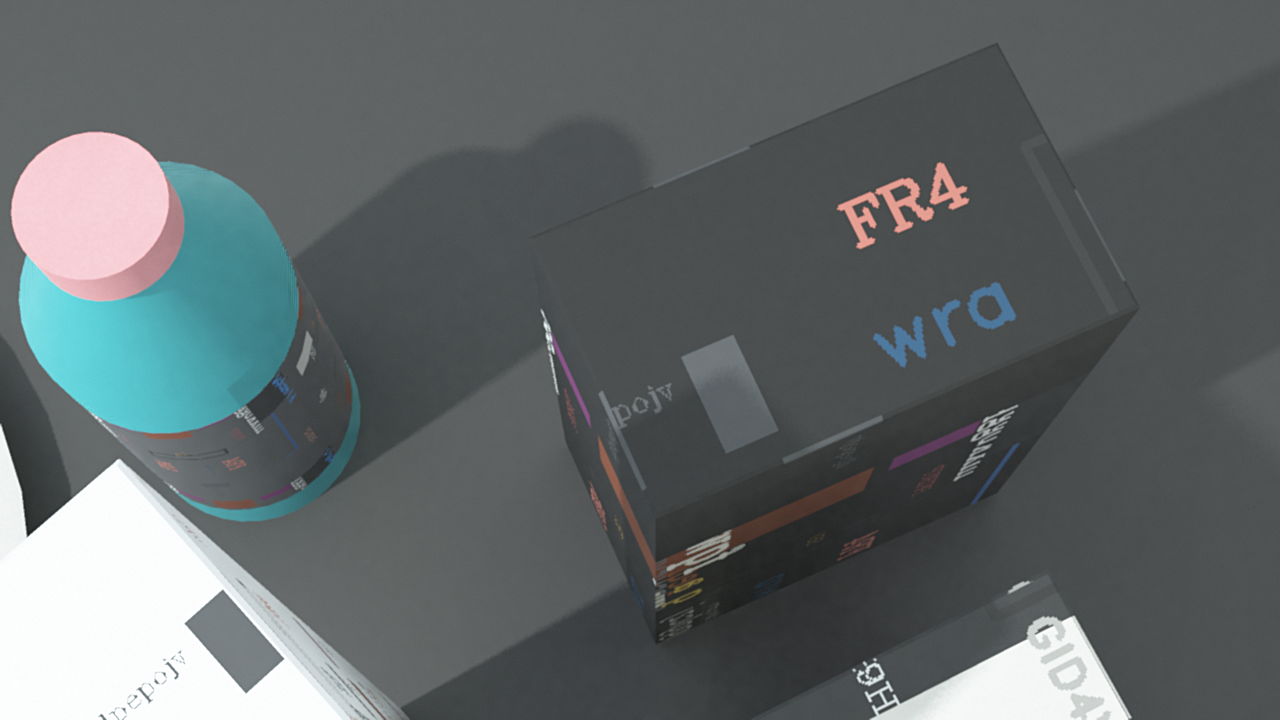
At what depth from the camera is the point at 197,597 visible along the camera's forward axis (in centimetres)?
23.9

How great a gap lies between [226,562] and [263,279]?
0.484 feet

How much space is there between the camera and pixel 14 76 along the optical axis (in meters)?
0.562

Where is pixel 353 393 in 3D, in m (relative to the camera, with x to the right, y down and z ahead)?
(-0.075, 0.009, 0.522)

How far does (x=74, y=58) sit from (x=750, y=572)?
0.249 m

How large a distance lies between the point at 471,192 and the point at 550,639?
12.6 cm

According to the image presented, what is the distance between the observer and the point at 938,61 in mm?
561

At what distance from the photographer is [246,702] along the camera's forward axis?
0.772ft

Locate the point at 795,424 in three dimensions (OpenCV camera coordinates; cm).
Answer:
(2.8, 1.2, 36.4)

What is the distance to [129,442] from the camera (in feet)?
1.482

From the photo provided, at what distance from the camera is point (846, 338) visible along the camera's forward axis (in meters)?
0.368

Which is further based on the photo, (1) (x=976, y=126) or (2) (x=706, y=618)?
(2) (x=706, y=618)

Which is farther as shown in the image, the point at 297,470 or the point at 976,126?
the point at 297,470

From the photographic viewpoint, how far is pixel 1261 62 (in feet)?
1.837

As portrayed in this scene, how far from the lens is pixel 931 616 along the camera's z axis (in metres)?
0.517

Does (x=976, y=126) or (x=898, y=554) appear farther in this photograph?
(x=898, y=554)

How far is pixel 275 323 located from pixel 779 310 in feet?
0.382
